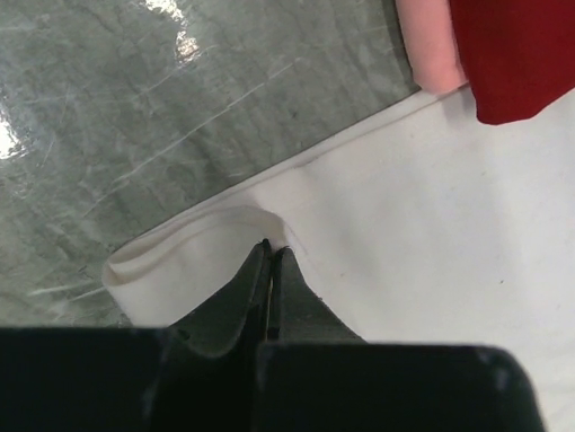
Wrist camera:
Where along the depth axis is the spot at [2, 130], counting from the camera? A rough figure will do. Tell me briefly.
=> 0.16 metres from the camera.
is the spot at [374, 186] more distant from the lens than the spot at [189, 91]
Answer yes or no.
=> Yes.
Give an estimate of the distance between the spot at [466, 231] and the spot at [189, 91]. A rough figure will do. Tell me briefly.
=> They're about 0.16 metres apart.
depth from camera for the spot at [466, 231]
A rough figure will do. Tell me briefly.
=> 0.24 metres or so.
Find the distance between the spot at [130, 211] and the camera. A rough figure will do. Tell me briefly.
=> It's 0.18 metres away.
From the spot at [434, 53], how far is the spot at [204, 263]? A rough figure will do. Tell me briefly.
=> 0.13 metres
